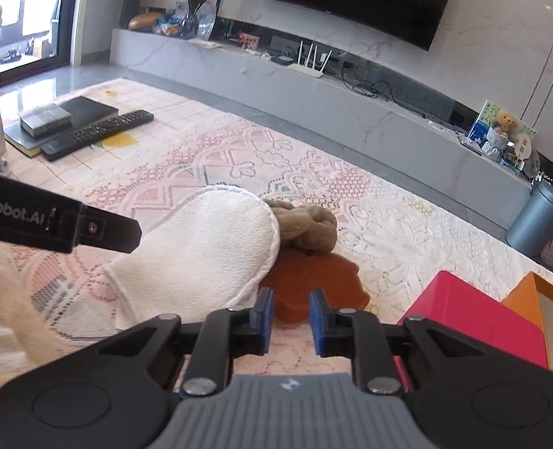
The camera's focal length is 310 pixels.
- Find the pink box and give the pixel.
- (473, 311)
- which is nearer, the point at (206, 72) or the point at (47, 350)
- The point at (47, 350)
